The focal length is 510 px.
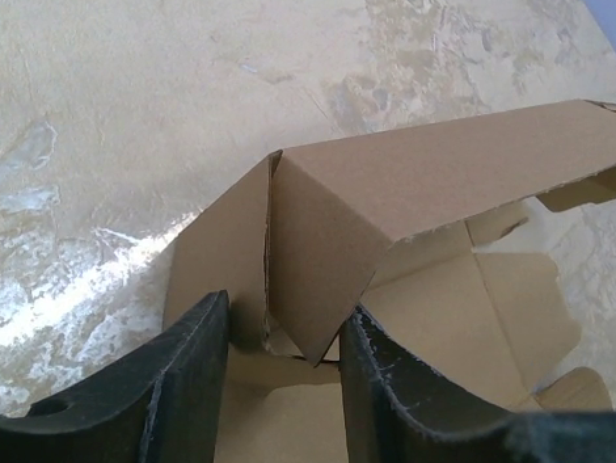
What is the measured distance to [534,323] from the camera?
12.52 inches

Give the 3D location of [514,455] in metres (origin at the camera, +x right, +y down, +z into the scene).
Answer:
(0.014, 0.015, 0.035)

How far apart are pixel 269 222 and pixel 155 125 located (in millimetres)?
115

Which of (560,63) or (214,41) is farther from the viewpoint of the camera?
(560,63)

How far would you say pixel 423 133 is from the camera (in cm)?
17.2

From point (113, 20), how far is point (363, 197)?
0.174m

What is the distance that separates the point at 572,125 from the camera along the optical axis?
0.666 feet

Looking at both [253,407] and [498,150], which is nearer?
[498,150]

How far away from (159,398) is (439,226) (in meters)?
0.076

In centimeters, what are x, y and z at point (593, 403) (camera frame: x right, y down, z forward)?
(18.1, 10.9, 32.1)

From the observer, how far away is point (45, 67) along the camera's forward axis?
214 mm

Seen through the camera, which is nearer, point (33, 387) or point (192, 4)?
point (33, 387)

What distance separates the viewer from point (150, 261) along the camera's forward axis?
21.2 centimetres

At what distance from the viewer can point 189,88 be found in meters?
0.246

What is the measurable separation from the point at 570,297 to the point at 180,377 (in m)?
0.333

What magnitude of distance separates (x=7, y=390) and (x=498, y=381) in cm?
24.1

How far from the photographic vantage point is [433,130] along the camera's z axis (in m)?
0.175

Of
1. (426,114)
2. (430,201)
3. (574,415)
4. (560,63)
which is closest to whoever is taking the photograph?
(574,415)

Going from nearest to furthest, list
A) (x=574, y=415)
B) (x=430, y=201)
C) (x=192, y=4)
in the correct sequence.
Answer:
1. (x=574, y=415)
2. (x=430, y=201)
3. (x=192, y=4)

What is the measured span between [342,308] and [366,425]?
4.3 centimetres

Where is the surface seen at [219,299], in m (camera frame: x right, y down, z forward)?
(-0.024, 0.018, 0.139)

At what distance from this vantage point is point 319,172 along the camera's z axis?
138 millimetres

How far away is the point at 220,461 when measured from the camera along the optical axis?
202mm
